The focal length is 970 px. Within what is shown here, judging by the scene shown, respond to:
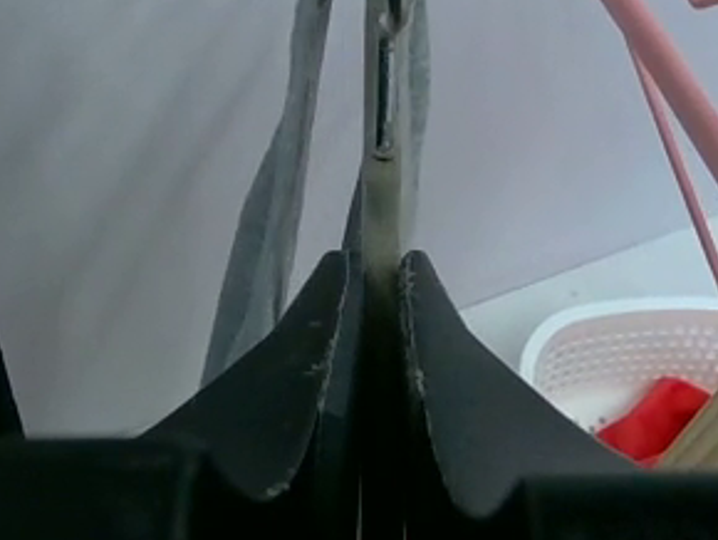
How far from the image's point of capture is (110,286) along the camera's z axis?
20.88 inches

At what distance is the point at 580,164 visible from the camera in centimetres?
67.9

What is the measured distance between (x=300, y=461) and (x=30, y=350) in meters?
0.50

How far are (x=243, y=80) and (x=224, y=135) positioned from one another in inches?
1.38

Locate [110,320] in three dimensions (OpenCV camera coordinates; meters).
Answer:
(-0.141, 0.028, 0.555)

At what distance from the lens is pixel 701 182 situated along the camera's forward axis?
805 millimetres

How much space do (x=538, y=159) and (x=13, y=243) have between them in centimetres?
34.3

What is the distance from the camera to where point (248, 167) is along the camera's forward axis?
50.8 cm

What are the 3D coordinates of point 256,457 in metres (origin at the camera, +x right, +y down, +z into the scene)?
(-0.008, 0.014, 0.076)

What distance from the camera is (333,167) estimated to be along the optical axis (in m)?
0.53

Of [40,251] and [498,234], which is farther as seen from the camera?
[498,234]

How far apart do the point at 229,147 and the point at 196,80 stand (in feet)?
0.18

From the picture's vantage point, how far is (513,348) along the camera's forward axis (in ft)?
2.44

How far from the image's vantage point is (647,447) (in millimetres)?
668

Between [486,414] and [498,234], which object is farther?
[498,234]

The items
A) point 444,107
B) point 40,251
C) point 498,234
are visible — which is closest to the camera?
point 40,251

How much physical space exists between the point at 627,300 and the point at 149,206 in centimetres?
35.0

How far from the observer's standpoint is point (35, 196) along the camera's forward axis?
1.482 feet

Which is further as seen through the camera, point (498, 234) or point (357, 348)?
point (498, 234)

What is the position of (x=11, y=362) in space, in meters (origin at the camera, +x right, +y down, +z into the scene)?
(-0.191, 0.050, 0.541)

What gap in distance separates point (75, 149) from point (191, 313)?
0.17 meters

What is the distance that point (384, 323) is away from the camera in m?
0.12

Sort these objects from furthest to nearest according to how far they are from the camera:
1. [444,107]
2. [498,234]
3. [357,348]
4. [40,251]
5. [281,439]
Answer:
1. [498,234]
2. [444,107]
3. [40,251]
4. [357,348]
5. [281,439]
